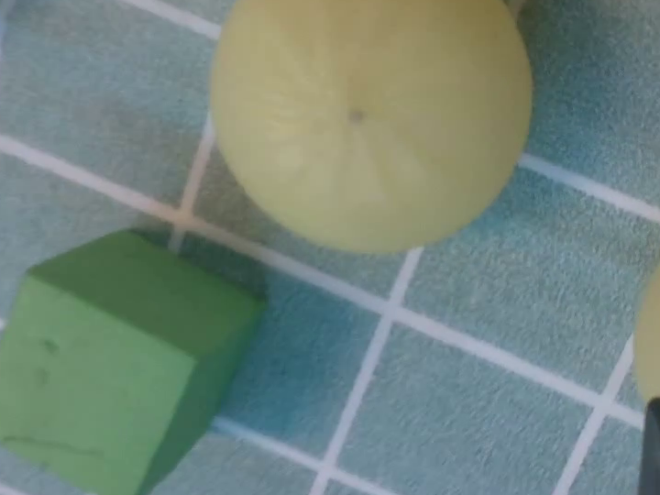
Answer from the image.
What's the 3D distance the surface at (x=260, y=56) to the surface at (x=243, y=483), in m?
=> 0.102
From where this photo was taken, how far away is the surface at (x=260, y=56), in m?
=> 0.133
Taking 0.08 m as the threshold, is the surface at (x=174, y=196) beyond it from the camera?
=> yep
